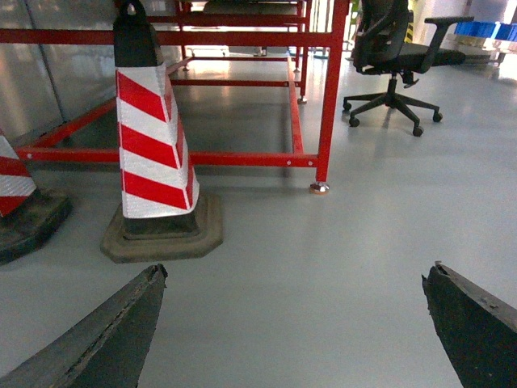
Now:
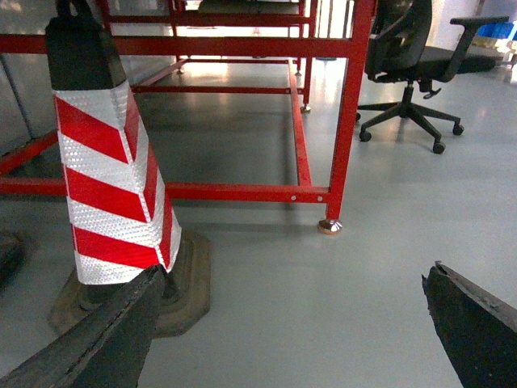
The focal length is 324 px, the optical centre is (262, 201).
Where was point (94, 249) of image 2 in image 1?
[138, 189]
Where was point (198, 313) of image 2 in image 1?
[214, 243]
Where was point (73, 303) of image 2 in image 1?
[118, 235]
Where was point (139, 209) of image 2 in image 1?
[172, 158]
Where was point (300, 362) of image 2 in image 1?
[293, 274]
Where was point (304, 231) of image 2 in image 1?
[297, 192]
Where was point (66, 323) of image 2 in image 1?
[114, 248]
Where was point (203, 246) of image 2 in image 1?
[216, 200]
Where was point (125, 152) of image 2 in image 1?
[164, 113]
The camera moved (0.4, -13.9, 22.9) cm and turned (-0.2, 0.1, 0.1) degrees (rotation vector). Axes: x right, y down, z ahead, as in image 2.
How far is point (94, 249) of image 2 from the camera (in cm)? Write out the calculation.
Match in image 1: (138, 189)
Lens distortion: small
Without the rotation = (138, 189) rotated by (0.2, -0.1, -0.1) degrees = (137, 188)
Parallax in y = 188 − 249 = -61 px
Pixels from centre = 188 − 201 = -13 px
Depth = (focal length × move down − pixels from centre × move ahead) / parallax = (324 × (-13.9) − (-13) × 22.9) / (-61) = (-4503.6 − (-297.7)) / (-61) = -4205.9 / (-61) = 68.9 cm
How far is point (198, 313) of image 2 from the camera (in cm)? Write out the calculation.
Match in image 1: (214, 243)
Lens distortion: small
Without the rotation = (214, 243) rotated by (0.2, -0.1, -0.1) degrees = (214, 242)
Parallax in y = 242 − 313 = -71 px
Pixels from centre = 242 − 201 = 41 px
Depth = (focal length × move down − pixels from centre × move ahead) / parallax = (324 × (-13.9) − 41 × 22.9) / (-71) = (-4503.6 − 938.9) / (-71) = -5442.5 / (-71) = 76.7 cm
